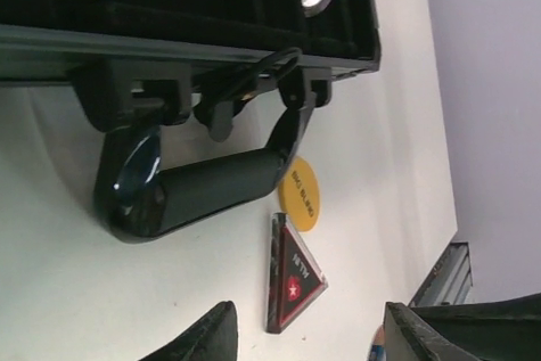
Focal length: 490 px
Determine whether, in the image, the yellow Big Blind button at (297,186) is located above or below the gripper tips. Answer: above
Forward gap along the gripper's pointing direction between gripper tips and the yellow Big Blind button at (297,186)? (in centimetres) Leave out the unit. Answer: 15.2
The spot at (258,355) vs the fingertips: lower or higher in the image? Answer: lower
